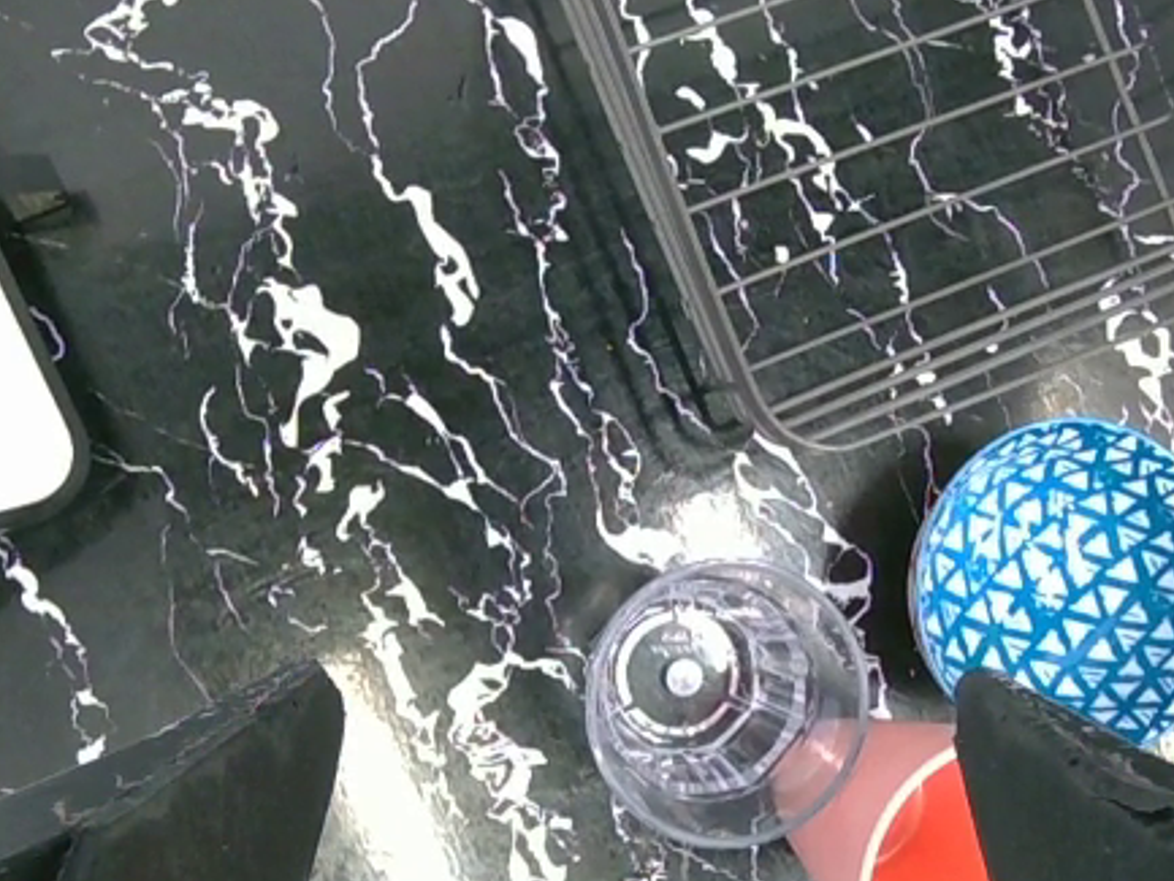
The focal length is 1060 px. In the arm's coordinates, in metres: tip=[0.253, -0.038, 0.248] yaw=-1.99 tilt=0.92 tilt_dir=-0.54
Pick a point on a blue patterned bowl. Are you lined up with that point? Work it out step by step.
Blue patterned bowl: at (1075, 565)
Going straight down, the gripper lands at: (553, 628)
Gap right in the image ≈ 0.186 m
Gap up in the image ≈ 0.025 m
Image right, in the arm's axes = (cos(yaw), sin(yaw)) = (cos(-1.99), sin(-1.99)) = (-0.407, -0.913)
Image up, in the arm's axes = (-sin(yaw), cos(yaw)) = (0.913, -0.407)
Move = gap right * image right + gap up * image up = 0.186 * (-0.407, -0.913) + 0.025 * (0.913, -0.407) = (-0.053, -0.180) m
New position = tip + move = (0.253, -0.038) + (-0.053, -0.180) = (0.200, -0.218) m
Distance to move = sqrt((-0.053)^2 + (-0.180)^2) = 0.188 m
Lined up (within 0.02 m)? 0.188 >= 0.02, so no
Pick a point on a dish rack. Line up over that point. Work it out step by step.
Dish rack: at (863, 88)
Going straight down, the gripper lands at: (553, 628)
Gap right in the image ≈ 0.116 m
Gap up in the image ≈ 0.209 m
Image right, in the arm's axes = (cos(yaw), sin(yaw)) = (cos(-1.99), sin(-1.99)) = (-0.407, -0.913)
Image up, in the arm's axes = (-sin(yaw), cos(yaw)) = (0.913, -0.407)
Move = gap right * image right + gap up * image up = 0.116 * (-0.407, -0.913) + 0.209 * (0.913, -0.407) = (0.144, -0.191) m
New position = tip + move = (0.253, -0.038) + (0.144, -0.191) = (0.397, -0.229) m
Distance to move = sqrt(0.144^2 + (-0.191)^2) = 0.239 m
Lined up before moving (within 0.02 m)? 0.239 >= 0.02, so no
